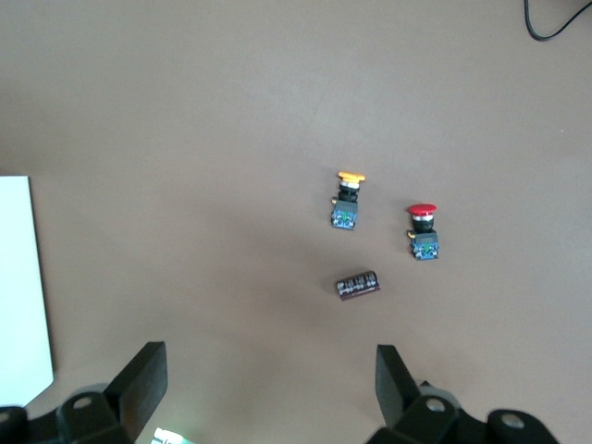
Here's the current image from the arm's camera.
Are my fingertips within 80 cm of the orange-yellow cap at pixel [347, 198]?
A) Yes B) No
A
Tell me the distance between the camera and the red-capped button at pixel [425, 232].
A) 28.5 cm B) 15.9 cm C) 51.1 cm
C
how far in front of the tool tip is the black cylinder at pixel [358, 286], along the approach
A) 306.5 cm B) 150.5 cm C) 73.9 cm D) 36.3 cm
D
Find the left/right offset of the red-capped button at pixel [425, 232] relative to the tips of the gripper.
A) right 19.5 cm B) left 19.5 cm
A
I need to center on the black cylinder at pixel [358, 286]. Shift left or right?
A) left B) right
B
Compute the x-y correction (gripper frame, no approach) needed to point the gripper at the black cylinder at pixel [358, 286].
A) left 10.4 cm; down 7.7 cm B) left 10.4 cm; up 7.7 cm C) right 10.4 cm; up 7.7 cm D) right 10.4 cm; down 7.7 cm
D
